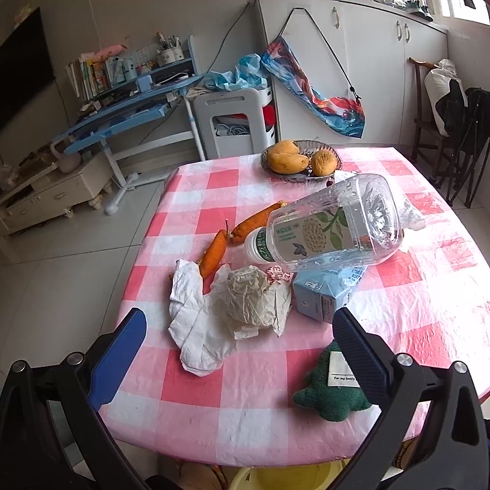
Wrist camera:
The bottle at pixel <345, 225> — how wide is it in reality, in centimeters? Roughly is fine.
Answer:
6
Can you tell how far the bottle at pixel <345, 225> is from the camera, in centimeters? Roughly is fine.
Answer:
15
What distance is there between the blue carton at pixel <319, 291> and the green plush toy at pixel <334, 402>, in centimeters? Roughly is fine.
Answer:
10
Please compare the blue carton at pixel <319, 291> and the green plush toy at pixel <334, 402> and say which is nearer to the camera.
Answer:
green plush toy
